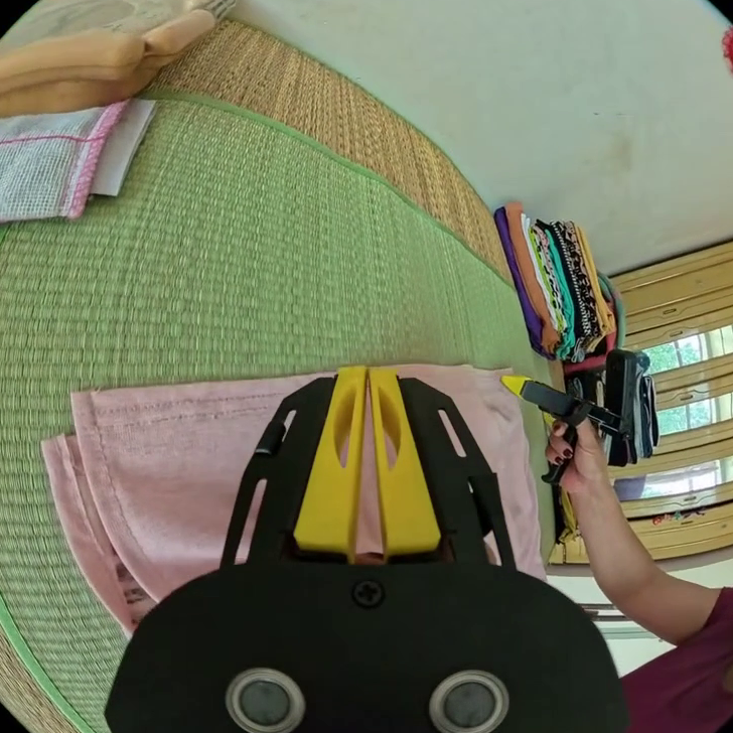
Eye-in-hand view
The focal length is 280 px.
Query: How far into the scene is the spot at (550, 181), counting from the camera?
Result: Roughly 31.6 in
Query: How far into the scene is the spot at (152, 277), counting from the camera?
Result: Roughly 6.3 in
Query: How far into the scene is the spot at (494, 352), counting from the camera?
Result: Roughly 22.9 in
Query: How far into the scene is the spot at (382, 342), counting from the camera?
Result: Roughly 12.5 in
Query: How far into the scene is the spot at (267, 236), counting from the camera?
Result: Roughly 9.4 in
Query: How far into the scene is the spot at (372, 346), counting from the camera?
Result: Roughly 11.9 in
